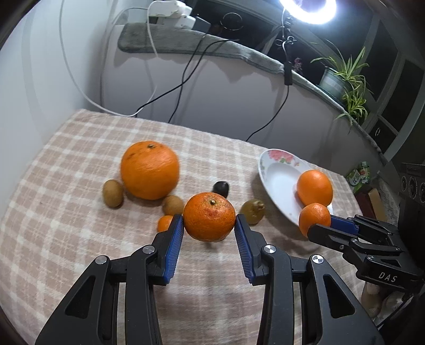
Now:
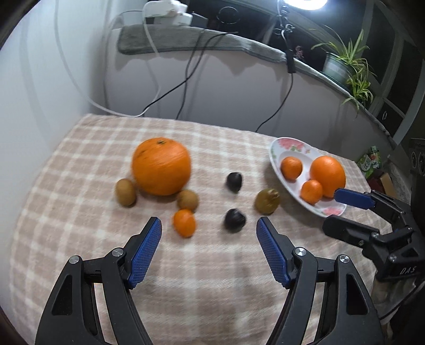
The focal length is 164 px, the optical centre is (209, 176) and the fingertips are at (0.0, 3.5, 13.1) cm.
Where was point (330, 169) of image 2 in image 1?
[318, 184]
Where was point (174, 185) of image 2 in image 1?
[160, 190]
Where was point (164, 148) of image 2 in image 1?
[154, 152]
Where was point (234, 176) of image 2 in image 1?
[221, 185]
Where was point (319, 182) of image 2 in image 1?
[305, 195]
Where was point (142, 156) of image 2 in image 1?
[131, 159]
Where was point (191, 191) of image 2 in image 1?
[177, 197]
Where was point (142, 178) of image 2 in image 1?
[130, 181]
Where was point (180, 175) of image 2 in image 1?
[168, 180]
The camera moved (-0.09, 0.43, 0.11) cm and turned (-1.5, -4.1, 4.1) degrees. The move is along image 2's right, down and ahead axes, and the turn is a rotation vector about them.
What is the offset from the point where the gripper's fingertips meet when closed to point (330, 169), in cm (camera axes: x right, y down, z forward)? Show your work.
Same point in image 1: (318, 184)
Lens distortion: too large to triangulate
Depth by eye ≈ 21.4 cm
Right of the camera ≈ 19.7 cm
Down from the camera ≈ -1.1 cm
From the fingertips = (right, down, depth) - fingertips = (19.7, -1.1, 21.4) - (0.0, 3.5, 13.1) = (19.7, -4.6, 8.3) cm
Would closing now pinch that exact spot? no
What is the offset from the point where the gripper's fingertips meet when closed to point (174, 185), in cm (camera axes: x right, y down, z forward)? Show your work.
Same point in image 1: (160, 190)
Lens distortion: small
Corrected for the turn = (160, 190) rotated by (1.5, 4.1, -4.1) degrees = (174, 188)
Shift in y = 188 - 185 = 3 px, too small to triangulate
Depth by eye ≈ 17.5 cm
Right of the camera = (x - centre x) · depth / focal length = (174 - 209) · 17.5 / 164 = -3.7 cm
Down from the camera = (y - centre y) · depth / focal length = (185 - 176) · 17.5 / 164 = 1.0 cm
From the fingertips = (right, down, depth) - fingertips = (-3.7, 1.0, 17.5) - (0.0, 3.5, 13.1) = (-3.7, -2.5, 4.4) cm
Would closing now pinch that exact spot? no
